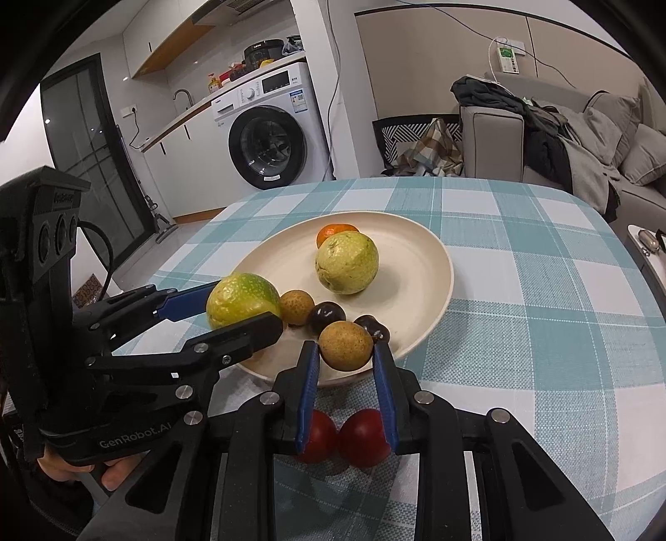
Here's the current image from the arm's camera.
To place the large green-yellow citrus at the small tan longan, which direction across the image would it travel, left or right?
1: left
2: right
2
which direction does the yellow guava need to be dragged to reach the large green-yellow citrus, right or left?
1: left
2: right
1
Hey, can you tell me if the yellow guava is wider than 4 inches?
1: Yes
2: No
2
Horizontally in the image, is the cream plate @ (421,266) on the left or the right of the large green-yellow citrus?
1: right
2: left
1
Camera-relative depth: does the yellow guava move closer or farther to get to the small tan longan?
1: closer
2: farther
1
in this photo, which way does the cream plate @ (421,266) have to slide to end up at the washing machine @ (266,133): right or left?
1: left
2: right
1
